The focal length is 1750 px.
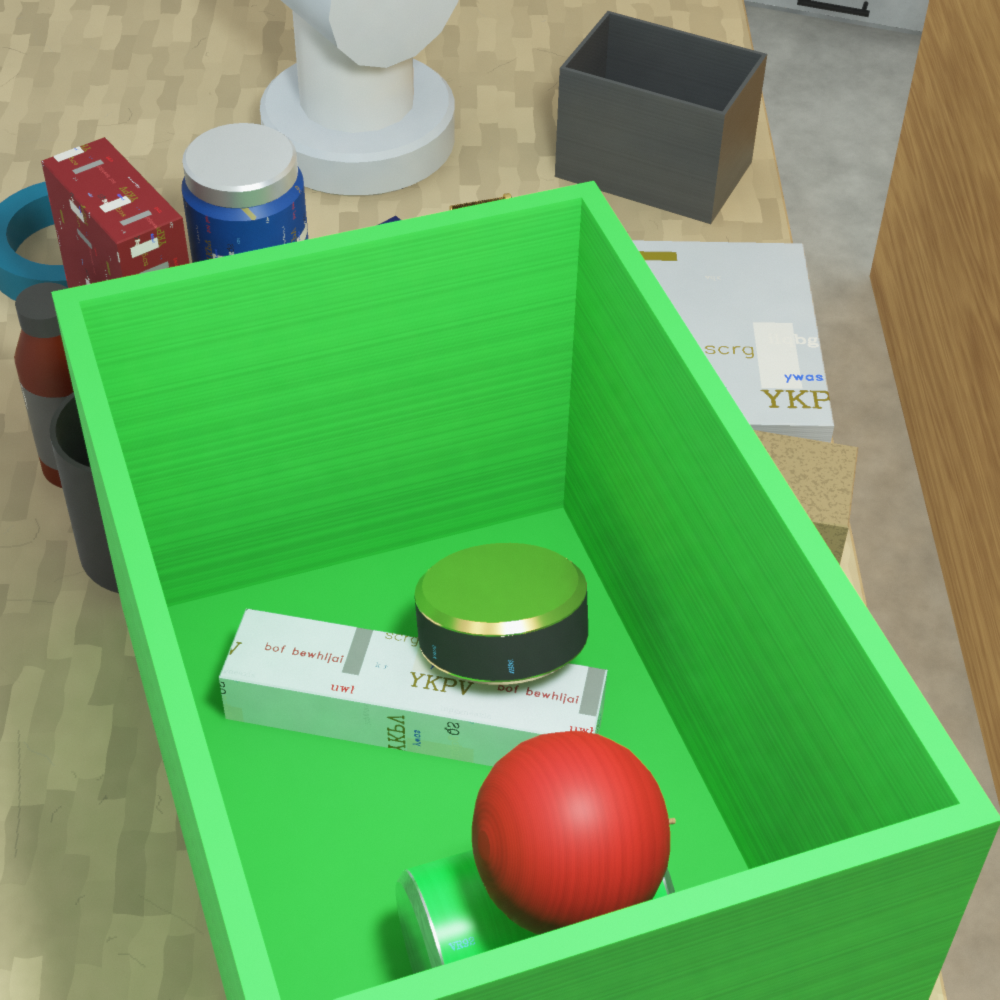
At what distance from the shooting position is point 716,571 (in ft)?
2.557

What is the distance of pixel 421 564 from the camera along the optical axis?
0.962m

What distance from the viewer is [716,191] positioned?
115.9 centimetres

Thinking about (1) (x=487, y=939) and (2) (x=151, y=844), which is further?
(2) (x=151, y=844)

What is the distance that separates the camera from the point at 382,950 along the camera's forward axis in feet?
2.631

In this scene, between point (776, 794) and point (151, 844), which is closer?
point (776, 794)

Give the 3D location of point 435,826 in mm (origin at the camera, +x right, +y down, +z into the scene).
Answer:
(-31, 158, 848)

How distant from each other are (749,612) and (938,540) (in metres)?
1.387

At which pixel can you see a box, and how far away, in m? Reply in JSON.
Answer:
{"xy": [392, 692], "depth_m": 0.857}

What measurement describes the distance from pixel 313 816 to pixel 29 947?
14.3cm

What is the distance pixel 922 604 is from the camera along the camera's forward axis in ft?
6.651

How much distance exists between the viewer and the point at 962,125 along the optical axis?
1.976 meters

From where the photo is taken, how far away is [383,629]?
0.930 meters

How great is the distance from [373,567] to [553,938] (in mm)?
416

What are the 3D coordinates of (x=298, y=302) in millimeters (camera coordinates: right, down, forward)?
(-94, -92, 820)

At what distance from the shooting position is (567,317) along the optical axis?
2.911 feet

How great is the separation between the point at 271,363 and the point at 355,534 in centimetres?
14.0

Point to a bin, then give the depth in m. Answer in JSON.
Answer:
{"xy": [656, 128], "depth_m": 1.143}

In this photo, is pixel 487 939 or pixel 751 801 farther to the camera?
pixel 751 801
